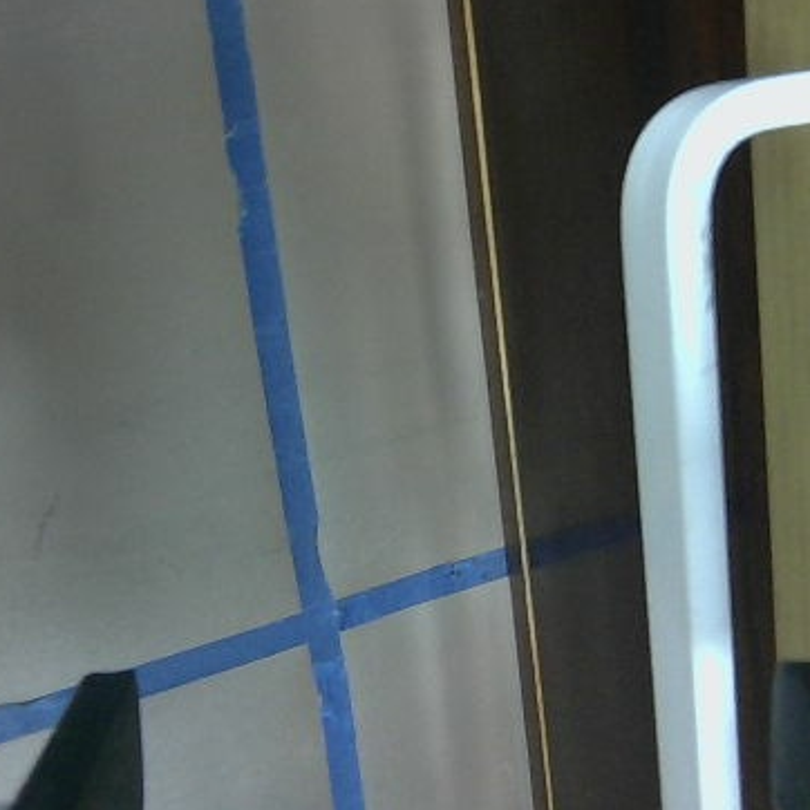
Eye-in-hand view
**Required end-effector translation to the whitish handle at (685, 144)? Answer in a sentence.**
The move that takes the tool tip to the whitish handle at (685, 144), in its own frame, is 3.4 centimetres right, 8.3 centimetres up and 0.2 centimetres forward.

